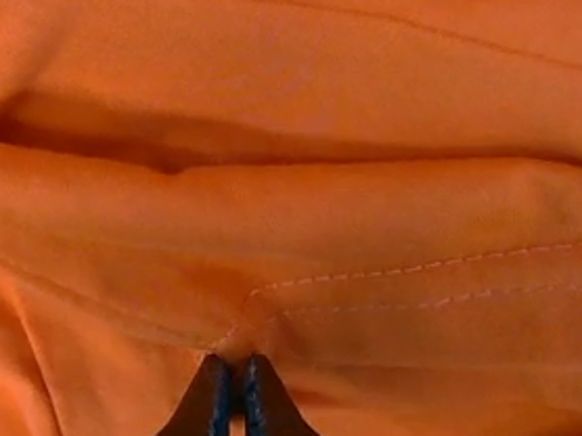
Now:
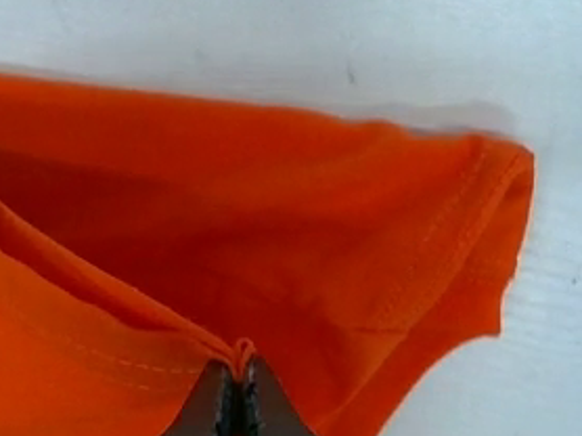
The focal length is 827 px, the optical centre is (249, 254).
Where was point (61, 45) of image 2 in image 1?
out of view
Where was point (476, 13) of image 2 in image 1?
out of view
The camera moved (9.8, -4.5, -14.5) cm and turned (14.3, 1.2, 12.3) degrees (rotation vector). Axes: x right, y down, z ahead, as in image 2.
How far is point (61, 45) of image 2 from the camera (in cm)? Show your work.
Same point in image 1: out of view, so can't triangulate
Depth ≈ 23.6 cm
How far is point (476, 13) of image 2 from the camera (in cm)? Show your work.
Same point in image 1: out of view, so can't triangulate
Depth ≈ 22.4 cm
